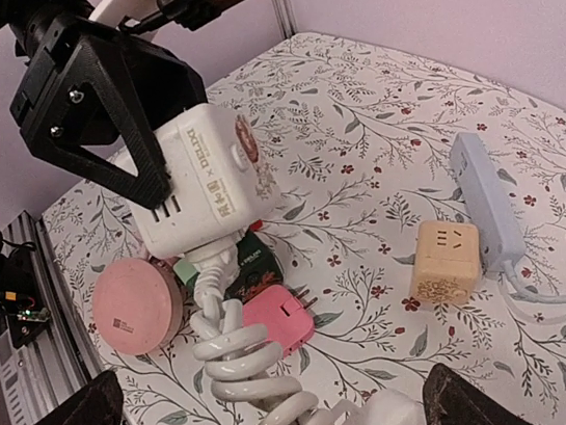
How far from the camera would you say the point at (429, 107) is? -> roughly 49.5cm
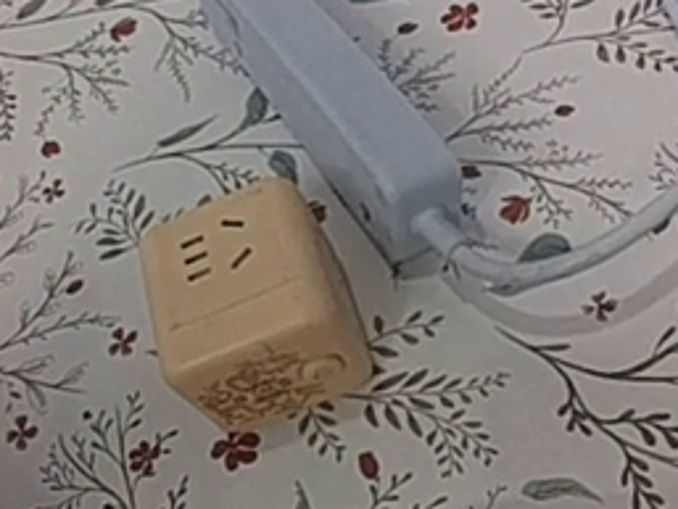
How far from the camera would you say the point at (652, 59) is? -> roughly 33.5cm
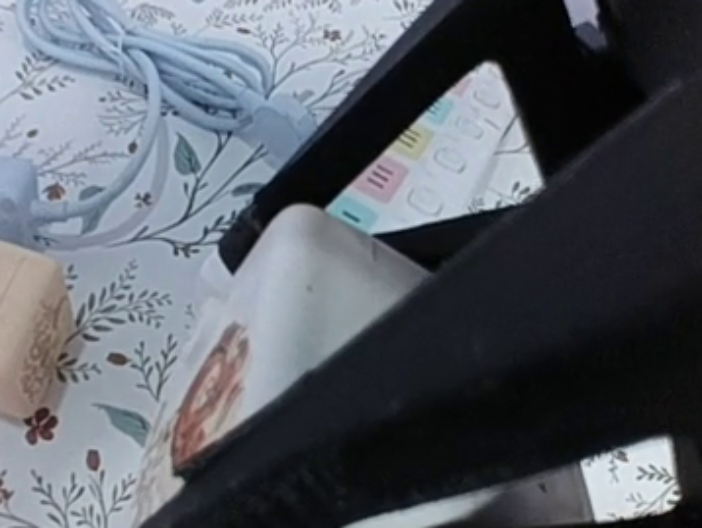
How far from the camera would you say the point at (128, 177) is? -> roughly 30.8cm
